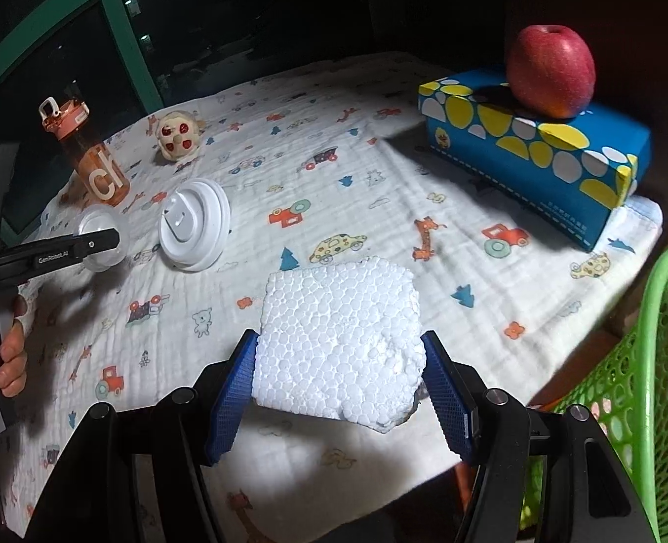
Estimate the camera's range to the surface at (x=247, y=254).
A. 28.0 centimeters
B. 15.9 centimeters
A. 28.0 centimeters
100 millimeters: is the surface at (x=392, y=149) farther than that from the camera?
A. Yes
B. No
A. Yes
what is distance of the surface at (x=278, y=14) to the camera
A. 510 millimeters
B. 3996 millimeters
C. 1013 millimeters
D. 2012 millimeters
A. 510 millimeters
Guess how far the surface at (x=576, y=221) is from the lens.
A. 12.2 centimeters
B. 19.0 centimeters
B. 19.0 centimeters
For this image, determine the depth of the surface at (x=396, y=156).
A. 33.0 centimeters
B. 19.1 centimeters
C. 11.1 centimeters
A. 33.0 centimeters
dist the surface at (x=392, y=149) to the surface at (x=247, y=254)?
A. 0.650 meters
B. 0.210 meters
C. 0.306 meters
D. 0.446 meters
B. 0.210 meters
